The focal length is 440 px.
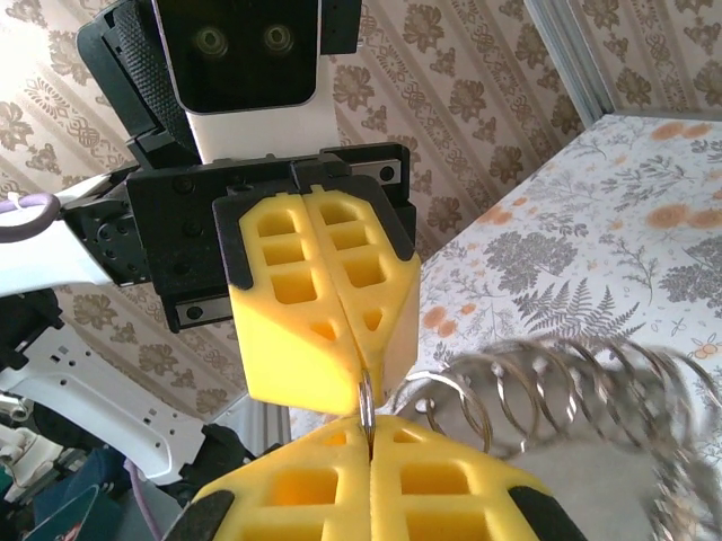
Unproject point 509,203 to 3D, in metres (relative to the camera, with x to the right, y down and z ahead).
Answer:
(0.237, -0.109, 0.719)

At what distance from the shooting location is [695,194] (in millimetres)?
486

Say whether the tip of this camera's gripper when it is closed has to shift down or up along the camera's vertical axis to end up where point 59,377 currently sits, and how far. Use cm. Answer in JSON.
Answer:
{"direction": "down", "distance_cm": 6.2}

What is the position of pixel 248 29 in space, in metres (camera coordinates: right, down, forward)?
(-0.034, -0.070, 0.127)

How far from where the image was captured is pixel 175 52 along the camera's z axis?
0.131m

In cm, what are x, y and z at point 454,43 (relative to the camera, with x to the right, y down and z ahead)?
(14.4, -36.3, 69.9)

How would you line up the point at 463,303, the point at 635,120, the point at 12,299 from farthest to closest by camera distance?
1. the point at 635,120
2. the point at 463,303
3. the point at 12,299

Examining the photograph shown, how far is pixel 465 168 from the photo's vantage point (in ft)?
2.562

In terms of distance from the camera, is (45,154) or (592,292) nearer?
(592,292)

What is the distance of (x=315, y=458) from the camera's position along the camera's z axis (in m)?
0.072

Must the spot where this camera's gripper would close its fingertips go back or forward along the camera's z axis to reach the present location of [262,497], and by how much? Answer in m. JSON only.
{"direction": "back", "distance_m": 0.031}

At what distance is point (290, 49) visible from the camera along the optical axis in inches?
5.21

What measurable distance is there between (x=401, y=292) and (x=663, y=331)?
391 millimetres

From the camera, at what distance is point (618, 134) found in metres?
0.662

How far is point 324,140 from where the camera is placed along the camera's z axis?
172mm

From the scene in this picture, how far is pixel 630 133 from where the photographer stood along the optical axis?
0.643m

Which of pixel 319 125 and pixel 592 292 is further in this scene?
pixel 592 292

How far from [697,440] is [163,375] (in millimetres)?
787

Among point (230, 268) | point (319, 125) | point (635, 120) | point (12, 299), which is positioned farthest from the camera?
point (635, 120)

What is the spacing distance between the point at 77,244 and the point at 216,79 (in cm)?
17.7

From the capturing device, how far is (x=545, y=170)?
0.719 meters

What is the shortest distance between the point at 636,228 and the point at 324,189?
1.618ft

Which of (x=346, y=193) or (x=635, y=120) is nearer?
(x=346, y=193)

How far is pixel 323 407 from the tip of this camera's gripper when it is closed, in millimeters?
15

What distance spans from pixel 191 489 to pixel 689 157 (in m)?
0.692

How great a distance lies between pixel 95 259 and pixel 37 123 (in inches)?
20.48

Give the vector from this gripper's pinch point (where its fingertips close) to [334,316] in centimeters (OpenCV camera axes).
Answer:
(-0.8, -2.5, 0.9)
